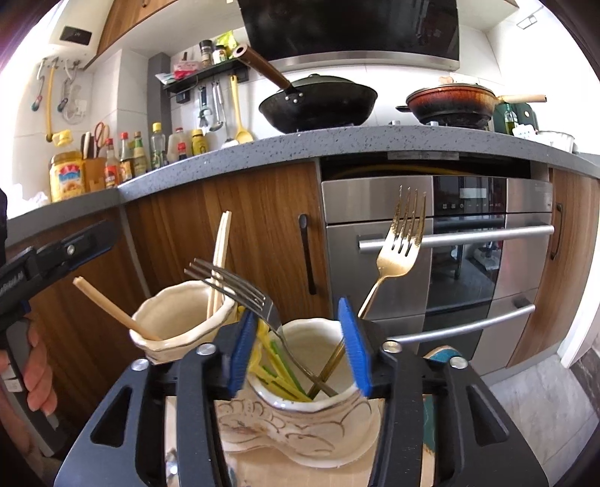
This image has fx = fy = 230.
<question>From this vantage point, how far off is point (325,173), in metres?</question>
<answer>0.380 metres</answer>
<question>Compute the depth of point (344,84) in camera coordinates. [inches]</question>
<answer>17.9 inches</answer>
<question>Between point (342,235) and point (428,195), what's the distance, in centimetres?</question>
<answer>17.1 centimetres</answer>
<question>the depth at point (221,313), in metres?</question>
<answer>0.127 metres</answer>
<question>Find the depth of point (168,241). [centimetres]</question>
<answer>44.8 centimetres</answer>
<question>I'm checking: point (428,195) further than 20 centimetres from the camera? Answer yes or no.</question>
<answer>yes</answer>
